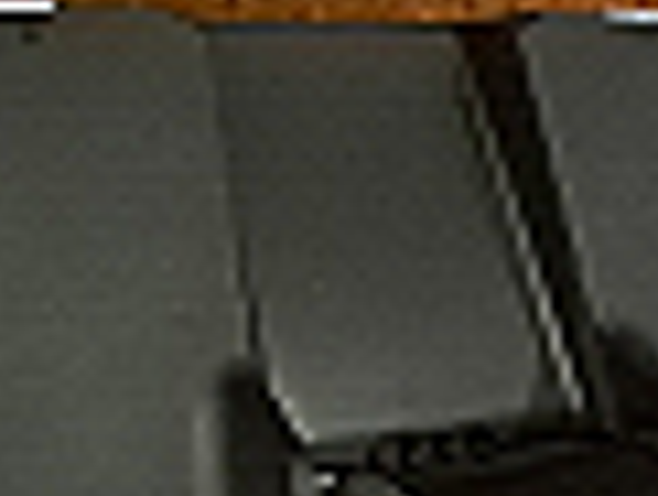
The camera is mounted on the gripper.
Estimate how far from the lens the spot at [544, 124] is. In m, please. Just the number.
0.569

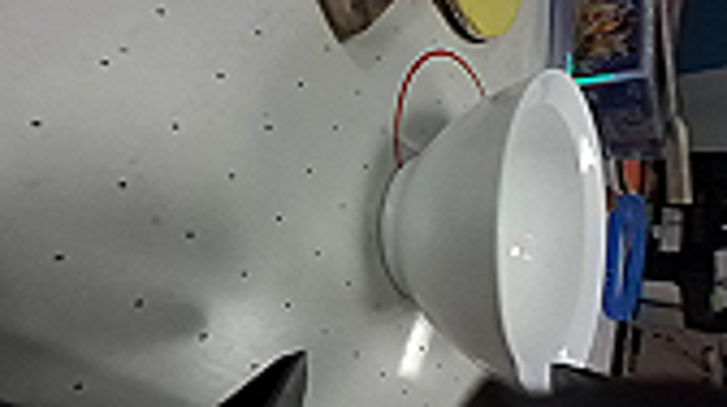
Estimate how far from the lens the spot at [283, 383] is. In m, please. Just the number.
0.099

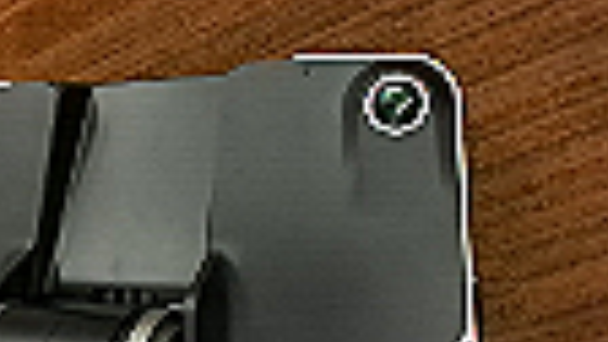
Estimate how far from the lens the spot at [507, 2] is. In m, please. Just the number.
0.664

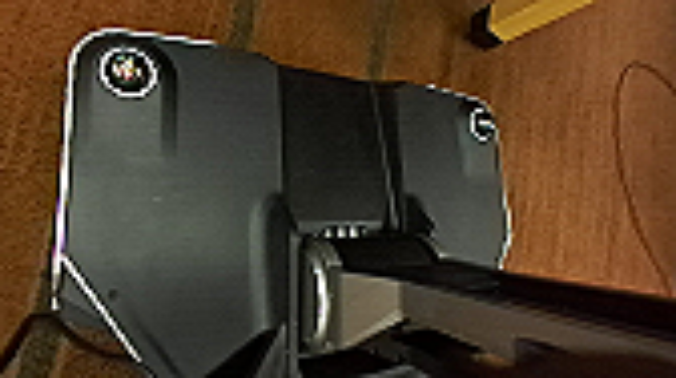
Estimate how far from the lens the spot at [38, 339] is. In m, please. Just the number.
0.576

